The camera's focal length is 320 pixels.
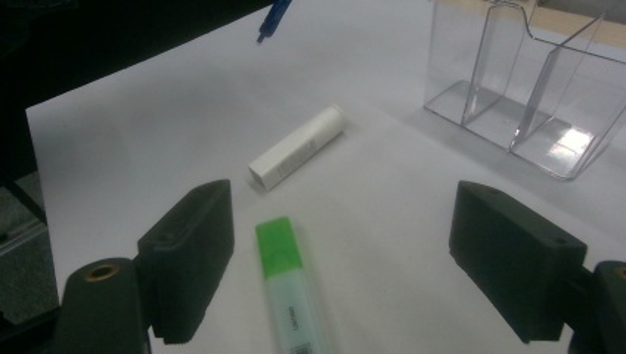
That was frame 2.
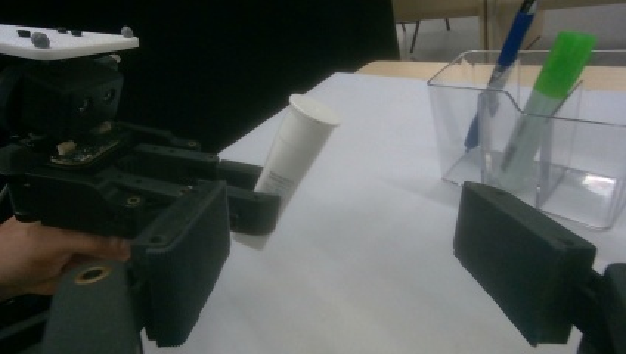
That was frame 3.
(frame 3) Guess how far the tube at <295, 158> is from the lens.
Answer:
The depth is 16.6 cm.
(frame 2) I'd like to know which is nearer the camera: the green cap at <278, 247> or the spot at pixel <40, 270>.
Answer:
The green cap at <278, 247>, by the look of it.
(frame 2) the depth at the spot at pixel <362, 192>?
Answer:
The camera is 23.7 cm from the spot at pixel <362, 192>.
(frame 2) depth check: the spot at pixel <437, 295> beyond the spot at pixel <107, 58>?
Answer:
No.
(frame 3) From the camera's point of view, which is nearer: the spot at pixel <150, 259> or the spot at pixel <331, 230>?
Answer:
The spot at pixel <150, 259> is nearer the lens.
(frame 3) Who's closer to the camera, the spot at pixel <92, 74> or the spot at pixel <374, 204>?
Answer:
The spot at pixel <92, 74> is closer to the camera.
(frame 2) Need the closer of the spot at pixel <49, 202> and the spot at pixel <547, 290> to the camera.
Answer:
Pretty sure it's the spot at pixel <547, 290>.
